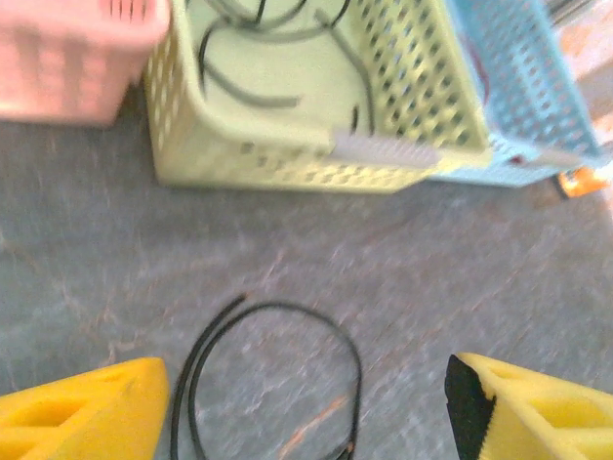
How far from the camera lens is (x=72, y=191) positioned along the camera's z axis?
0.606ft

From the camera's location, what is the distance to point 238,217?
0.760 feet

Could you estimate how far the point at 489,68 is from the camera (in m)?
0.469

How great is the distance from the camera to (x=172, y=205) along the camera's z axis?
0.211m

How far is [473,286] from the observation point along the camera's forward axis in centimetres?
34.1

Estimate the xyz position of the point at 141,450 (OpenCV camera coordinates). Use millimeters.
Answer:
(-35, 47, 81)

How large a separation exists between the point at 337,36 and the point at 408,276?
0.215 m

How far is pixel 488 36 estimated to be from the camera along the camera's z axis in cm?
47.0

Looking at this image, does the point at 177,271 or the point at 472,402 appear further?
the point at 177,271

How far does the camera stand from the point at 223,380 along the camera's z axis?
19.8cm

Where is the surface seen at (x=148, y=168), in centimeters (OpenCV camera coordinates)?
(-8.7, -3.4, 21.0)

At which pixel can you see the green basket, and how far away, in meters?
[267, 158], 0.193 meters

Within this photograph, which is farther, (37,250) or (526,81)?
(526,81)

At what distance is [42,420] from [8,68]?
0.451 feet

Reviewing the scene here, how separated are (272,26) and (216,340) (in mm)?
233

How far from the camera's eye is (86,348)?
0.169m

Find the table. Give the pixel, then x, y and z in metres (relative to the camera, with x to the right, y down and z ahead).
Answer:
[462,291], at (0.133, 0.053, 0.330)

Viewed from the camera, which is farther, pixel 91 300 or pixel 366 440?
pixel 366 440

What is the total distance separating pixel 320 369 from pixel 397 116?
0.210m
